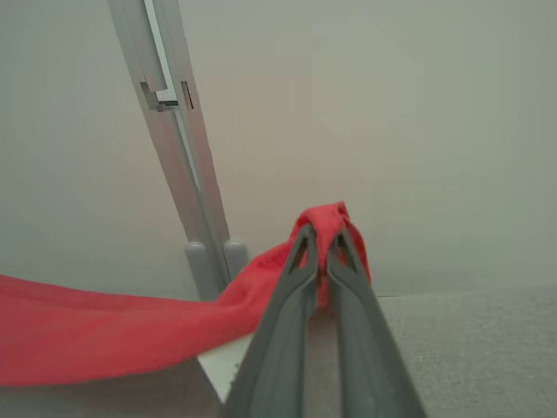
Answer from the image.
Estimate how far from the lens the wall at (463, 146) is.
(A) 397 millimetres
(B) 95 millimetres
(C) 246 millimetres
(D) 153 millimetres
A
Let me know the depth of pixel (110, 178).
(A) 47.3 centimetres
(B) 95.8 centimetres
A
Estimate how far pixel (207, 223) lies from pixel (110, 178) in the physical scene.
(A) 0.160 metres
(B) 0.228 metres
A
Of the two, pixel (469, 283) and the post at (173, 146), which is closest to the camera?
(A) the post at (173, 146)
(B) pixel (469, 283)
A
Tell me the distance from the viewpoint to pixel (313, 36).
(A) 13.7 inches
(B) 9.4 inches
A
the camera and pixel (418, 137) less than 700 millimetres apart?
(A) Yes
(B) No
A
